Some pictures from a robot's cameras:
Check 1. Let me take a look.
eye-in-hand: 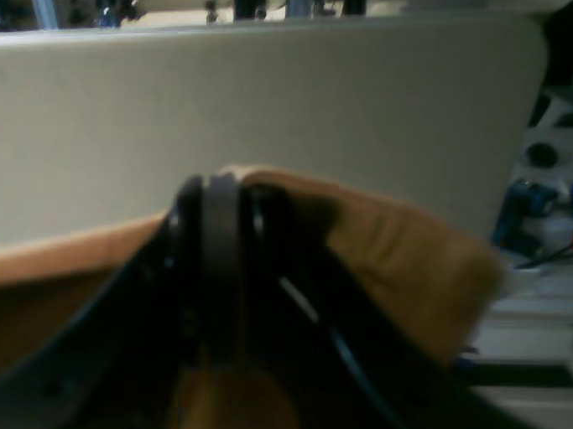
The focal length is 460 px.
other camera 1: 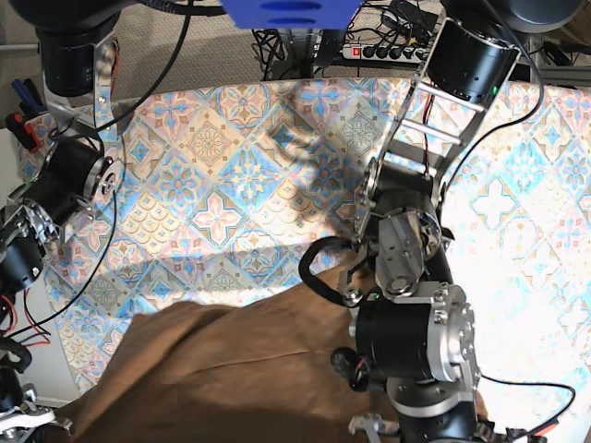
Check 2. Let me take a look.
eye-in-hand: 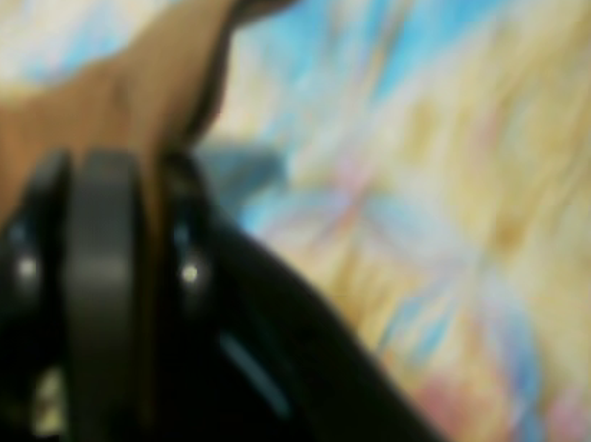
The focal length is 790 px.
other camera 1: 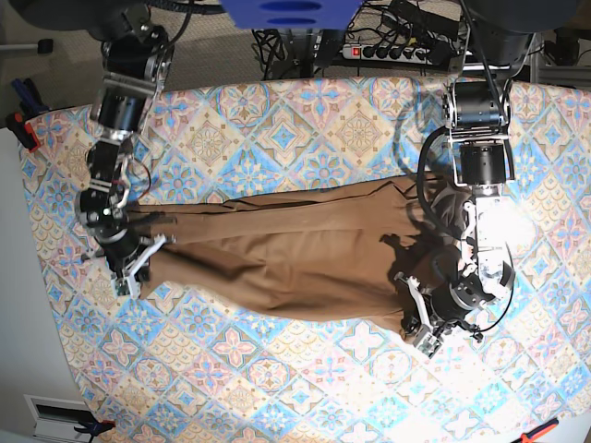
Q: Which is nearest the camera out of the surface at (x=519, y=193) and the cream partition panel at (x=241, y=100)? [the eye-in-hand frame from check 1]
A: cream partition panel at (x=241, y=100)
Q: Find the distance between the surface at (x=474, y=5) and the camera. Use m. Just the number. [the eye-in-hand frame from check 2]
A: 0.26
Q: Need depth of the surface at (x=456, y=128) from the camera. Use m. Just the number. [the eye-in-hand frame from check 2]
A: 0.24
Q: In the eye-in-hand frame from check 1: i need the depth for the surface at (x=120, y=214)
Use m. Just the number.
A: 0.64
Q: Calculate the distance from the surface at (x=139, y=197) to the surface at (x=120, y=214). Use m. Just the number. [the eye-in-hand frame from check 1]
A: 0.04
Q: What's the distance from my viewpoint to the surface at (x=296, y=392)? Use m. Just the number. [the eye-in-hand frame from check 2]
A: 0.07
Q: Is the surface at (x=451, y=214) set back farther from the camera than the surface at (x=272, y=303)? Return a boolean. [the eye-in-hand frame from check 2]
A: true
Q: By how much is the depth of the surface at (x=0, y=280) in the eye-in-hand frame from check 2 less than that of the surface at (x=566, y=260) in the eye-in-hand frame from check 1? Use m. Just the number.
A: 0.84
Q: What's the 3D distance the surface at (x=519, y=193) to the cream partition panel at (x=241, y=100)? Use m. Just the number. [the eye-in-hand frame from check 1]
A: 0.70
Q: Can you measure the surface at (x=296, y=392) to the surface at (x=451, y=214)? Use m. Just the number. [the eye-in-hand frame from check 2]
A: 0.16
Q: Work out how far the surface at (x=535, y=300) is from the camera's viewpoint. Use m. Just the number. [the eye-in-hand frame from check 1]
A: 0.83
